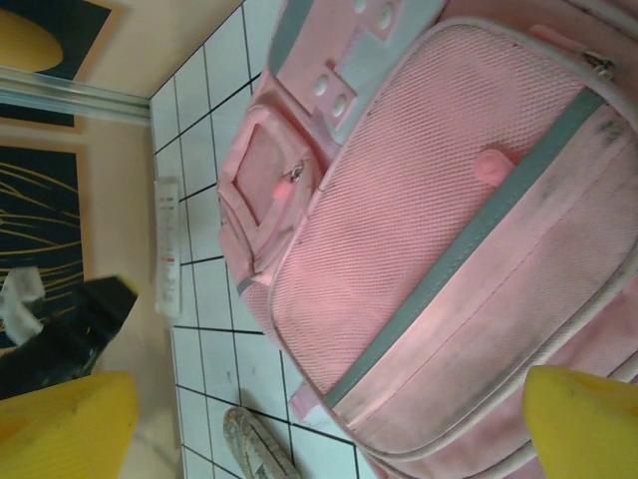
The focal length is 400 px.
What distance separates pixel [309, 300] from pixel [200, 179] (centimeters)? ~36.7 centimeters
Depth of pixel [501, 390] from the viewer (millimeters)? ~179 millimeters
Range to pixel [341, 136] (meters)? ~0.288 meters
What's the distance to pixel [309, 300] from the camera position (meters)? ~0.268 meters
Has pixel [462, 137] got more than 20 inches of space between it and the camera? no
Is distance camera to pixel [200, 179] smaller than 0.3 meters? no
